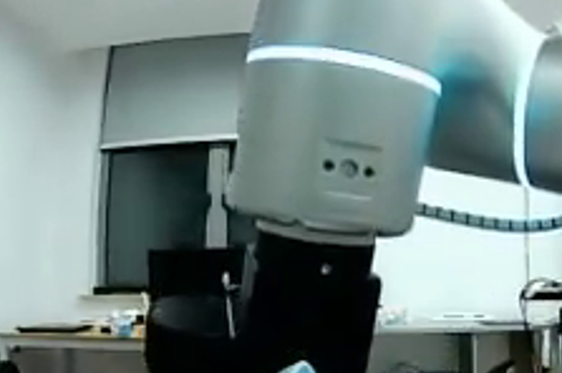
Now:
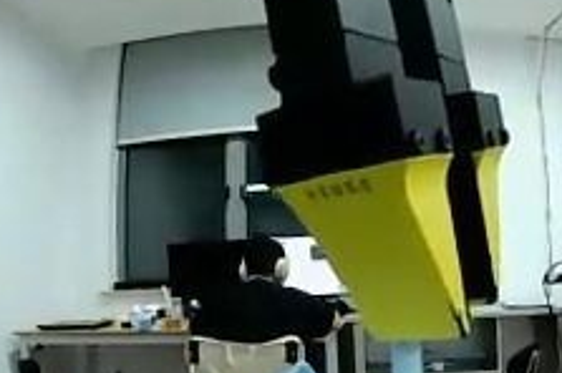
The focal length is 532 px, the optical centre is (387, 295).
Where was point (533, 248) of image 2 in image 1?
[510, 265]
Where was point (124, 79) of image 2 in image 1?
[110, 83]
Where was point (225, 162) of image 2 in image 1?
[208, 169]
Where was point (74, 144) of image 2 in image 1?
[58, 147]
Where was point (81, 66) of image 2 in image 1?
[68, 68]
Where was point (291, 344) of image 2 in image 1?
hidden
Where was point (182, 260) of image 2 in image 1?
[163, 267]
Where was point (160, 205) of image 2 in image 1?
[141, 210]
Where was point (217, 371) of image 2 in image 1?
out of view
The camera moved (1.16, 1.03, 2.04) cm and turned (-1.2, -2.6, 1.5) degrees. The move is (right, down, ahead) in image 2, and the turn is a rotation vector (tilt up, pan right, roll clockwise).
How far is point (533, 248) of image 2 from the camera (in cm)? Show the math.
In image 1: (510, 265)
Lens distortion: small
Corrected for the turn = (510, 265) rotated by (1.2, 2.6, -1.5) degrees = (535, 250)
Shift in x = 535 - 533 = 2 px, too small to triangulate
Depth by eye ≈ 292.6 cm
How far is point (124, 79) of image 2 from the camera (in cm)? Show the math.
In image 1: (110, 83)
Lens distortion: too large to triangulate
Depth by eye ≈ 291.8 cm
